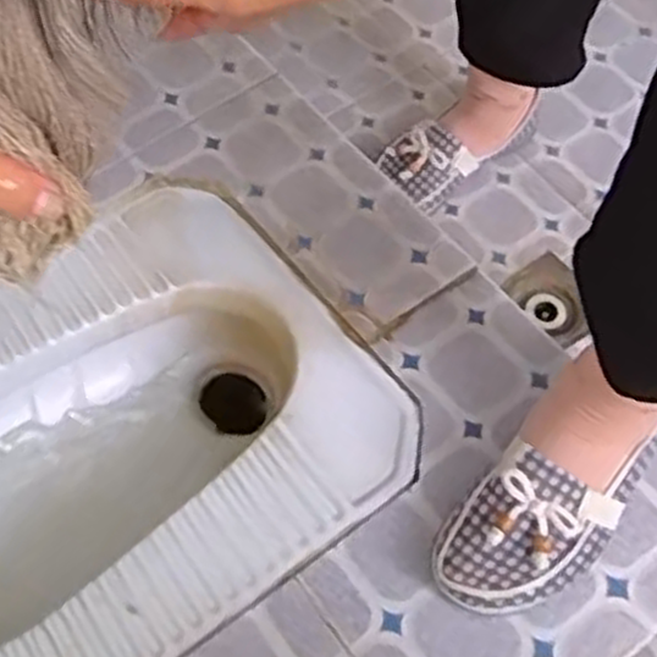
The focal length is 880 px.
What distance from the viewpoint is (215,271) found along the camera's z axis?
819 millimetres

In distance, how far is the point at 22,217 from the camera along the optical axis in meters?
0.37

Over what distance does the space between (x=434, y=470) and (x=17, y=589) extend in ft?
1.24

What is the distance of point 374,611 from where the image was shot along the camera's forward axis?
68.1 cm

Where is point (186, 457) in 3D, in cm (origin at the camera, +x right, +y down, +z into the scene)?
(-13.9, 12.3, 85.7)

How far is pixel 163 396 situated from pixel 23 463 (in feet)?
0.49

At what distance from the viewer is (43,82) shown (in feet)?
1.14

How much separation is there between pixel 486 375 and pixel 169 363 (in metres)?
0.31

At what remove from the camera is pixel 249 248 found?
82.8 centimetres

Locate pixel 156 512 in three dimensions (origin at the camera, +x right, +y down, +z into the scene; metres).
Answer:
(-0.162, 0.171, 0.831)

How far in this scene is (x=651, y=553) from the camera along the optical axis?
2.356 feet

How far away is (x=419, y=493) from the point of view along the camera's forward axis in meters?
0.73

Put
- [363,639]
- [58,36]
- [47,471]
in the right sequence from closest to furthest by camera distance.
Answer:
[58,36] → [363,639] → [47,471]

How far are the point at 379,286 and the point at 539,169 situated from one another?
1.072 feet

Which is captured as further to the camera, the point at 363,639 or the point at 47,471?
the point at 47,471

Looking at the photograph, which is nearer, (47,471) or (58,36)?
(58,36)

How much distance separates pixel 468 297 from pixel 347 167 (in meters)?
0.18

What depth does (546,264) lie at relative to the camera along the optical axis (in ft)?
3.17

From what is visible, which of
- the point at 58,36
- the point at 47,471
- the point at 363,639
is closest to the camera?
the point at 58,36

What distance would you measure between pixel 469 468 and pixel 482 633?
123 millimetres

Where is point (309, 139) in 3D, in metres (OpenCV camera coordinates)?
(-0.020, -0.191, 0.881)

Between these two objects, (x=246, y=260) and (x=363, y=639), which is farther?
(x=246, y=260)

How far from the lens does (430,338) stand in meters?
0.79
